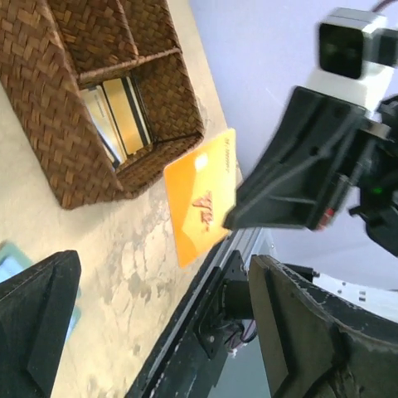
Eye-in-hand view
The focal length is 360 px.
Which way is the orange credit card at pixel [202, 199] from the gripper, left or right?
right
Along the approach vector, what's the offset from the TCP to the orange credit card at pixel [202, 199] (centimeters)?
Approx. 6.6 centimeters.
